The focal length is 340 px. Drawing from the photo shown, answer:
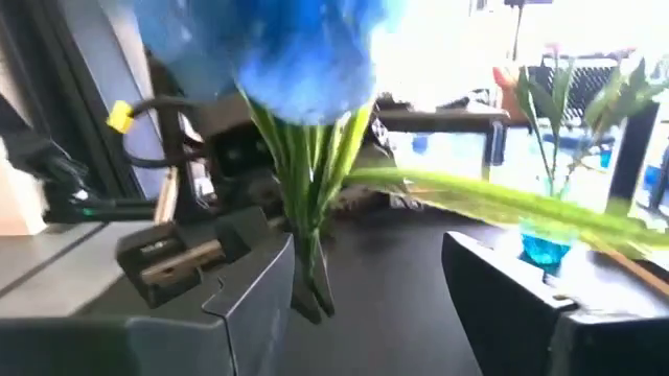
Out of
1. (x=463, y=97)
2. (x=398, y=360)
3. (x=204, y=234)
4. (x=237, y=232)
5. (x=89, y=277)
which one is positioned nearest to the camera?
(x=237, y=232)

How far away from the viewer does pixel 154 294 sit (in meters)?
0.215

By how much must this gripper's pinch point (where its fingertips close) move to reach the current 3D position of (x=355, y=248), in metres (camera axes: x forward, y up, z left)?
(0.429, -0.075, -0.013)

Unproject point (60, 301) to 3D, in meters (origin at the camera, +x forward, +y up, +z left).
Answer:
(1.711, -0.572, 1.429)

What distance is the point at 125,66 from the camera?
9.040 ft

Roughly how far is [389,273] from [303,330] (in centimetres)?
15.2

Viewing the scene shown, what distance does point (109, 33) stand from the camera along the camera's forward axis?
261.9 cm

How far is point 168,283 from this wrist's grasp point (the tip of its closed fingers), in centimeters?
16.7

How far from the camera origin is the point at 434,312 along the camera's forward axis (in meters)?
0.395

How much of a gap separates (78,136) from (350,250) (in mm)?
2787

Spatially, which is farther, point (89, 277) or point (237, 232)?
point (89, 277)

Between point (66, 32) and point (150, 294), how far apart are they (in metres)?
2.860

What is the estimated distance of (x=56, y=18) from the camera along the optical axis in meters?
2.191

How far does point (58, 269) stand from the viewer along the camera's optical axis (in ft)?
6.527

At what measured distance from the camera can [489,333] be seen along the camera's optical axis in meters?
0.079

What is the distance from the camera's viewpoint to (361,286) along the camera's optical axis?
44.5 cm

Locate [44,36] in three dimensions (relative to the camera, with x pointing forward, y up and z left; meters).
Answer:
(2.226, 1.011, 1.959)

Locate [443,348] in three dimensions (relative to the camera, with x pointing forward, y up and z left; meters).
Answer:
(0.344, -0.162, -0.105)

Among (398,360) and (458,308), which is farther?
(398,360)

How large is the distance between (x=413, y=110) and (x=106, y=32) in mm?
2730

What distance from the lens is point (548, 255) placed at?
483 millimetres

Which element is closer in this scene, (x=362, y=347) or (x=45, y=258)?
(x=362, y=347)

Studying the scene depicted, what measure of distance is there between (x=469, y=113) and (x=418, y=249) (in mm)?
623

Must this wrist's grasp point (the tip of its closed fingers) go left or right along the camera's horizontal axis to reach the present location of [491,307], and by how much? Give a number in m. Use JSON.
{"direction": "right", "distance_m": 0.024}

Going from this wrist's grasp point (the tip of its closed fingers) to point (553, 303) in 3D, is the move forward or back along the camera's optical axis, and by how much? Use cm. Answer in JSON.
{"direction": "back", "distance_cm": 4.7}

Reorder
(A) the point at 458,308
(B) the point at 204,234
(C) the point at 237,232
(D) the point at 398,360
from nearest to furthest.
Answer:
(A) the point at 458,308, (C) the point at 237,232, (D) the point at 398,360, (B) the point at 204,234

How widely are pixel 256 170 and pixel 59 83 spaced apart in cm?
292.7
